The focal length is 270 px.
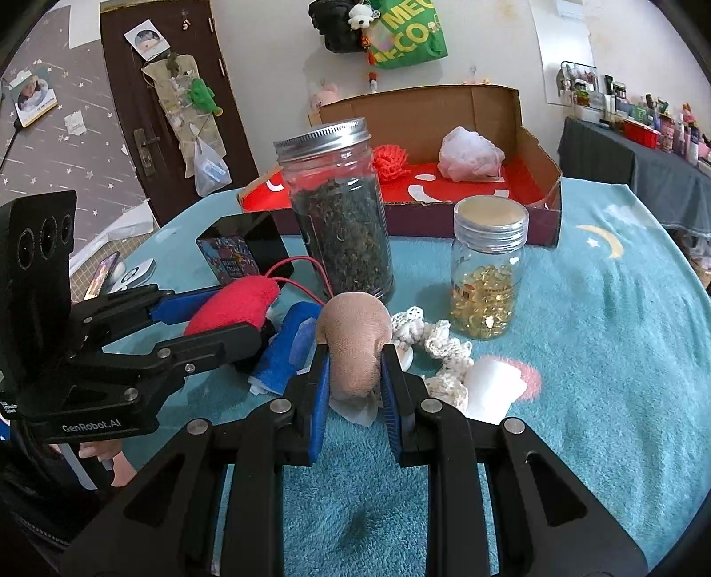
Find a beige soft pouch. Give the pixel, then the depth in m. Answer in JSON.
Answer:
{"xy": [353, 342], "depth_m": 0.115}

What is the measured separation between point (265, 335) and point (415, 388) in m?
0.114

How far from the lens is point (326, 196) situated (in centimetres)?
14.6

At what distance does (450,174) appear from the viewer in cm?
34.7

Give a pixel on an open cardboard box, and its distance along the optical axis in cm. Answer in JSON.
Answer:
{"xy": [489, 116], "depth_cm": 33.9}

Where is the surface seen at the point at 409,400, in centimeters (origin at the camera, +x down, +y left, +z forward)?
(3.7, -1.8, 8.1)

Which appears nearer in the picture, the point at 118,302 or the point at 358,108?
the point at 118,302

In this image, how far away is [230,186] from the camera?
4.951 feet

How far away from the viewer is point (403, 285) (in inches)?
8.35

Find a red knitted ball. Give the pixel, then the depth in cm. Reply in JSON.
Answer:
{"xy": [390, 161], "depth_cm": 36.6}

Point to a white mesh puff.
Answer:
(471, 153)

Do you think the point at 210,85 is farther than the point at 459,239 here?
Yes

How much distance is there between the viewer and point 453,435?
6.3cm

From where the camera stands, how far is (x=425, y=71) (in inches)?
37.40

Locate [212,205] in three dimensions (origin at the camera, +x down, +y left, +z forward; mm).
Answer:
(-185, 335, 575)

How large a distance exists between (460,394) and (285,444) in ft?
0.242

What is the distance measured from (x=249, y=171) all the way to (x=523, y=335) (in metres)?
1.868

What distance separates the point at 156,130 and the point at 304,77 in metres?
0.842

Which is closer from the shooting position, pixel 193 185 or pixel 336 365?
pixel 336 365

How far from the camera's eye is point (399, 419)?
0.073 metres

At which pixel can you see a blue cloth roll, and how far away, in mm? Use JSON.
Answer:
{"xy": [285, 351], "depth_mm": 163}

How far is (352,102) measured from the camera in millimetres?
415
